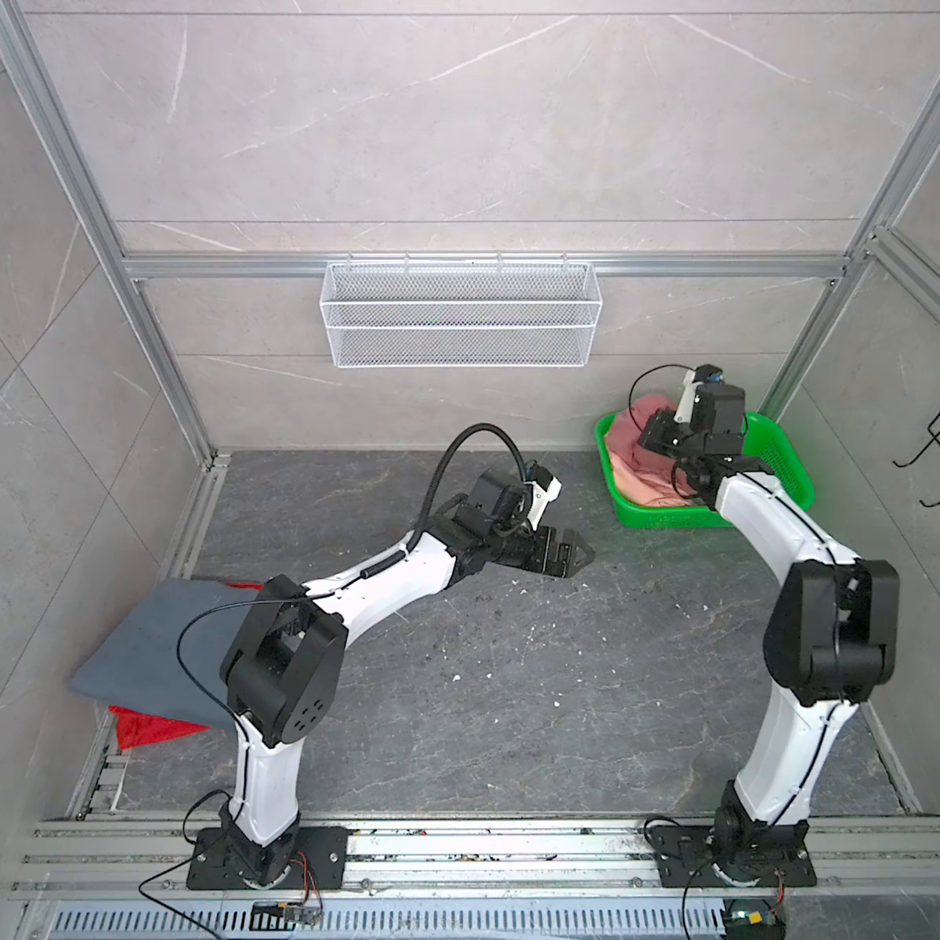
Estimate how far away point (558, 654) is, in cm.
93.4
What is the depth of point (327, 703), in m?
0.538
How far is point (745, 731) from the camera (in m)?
0.860
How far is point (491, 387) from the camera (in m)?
1.147
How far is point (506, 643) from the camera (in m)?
0.950
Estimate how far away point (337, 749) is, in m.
0.844
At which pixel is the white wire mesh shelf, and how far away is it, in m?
(421, 323), 0.955 m
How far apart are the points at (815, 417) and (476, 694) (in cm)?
79.7
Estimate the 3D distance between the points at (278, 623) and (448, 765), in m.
0.415
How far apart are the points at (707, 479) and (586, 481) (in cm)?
47.5
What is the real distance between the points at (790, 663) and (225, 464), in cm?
109.2
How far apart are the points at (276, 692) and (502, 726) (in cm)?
46.4
